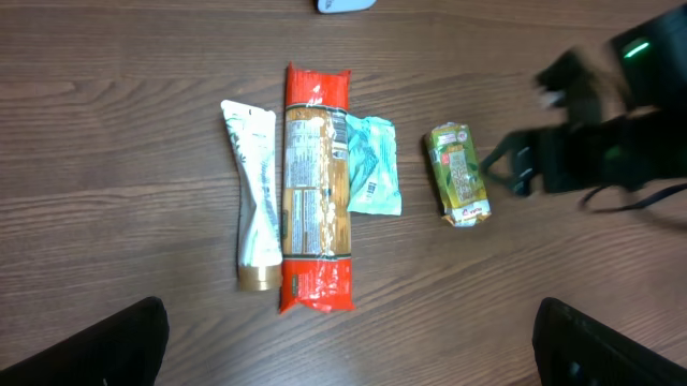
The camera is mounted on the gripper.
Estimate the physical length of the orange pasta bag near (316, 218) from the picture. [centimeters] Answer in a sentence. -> My estimate is 28 cm.
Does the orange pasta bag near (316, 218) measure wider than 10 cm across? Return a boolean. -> False
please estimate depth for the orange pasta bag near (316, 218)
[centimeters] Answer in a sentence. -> I'd say 41 cm.
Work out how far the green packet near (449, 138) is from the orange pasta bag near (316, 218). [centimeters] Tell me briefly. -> Just about 21 cm.
